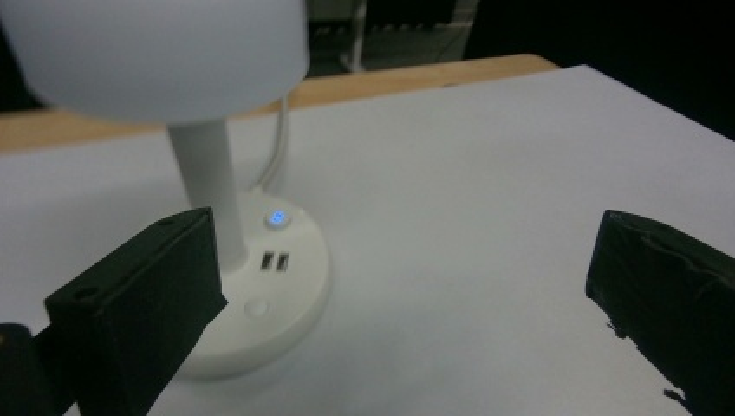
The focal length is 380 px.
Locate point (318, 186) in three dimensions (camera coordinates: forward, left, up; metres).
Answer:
(0.308, 0.041, 0.018)

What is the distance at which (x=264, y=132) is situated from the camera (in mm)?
350

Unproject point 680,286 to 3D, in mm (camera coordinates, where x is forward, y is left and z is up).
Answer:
(65, -54, -14)

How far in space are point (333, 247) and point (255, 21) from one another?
0.176 meters

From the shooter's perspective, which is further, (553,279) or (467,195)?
(467,195)

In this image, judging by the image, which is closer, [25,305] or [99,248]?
[25,305]

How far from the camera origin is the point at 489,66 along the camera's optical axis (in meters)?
0.573

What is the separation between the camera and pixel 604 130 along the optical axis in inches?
17.52

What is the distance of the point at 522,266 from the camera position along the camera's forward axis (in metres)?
0.276

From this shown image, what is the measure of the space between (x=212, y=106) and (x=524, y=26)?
4.046 feet

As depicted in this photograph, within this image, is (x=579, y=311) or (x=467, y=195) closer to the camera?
(x=579, y=311)

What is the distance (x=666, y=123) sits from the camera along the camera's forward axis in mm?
479

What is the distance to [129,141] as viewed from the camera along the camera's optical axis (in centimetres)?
31.9

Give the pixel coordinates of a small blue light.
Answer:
(278, 217)

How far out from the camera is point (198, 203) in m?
0.173

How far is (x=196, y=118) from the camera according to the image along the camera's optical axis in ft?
0.370

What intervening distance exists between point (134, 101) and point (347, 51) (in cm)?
174.2

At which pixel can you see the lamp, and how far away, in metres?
[260, 278], 0.204 metres

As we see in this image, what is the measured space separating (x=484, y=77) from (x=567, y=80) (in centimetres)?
12.0
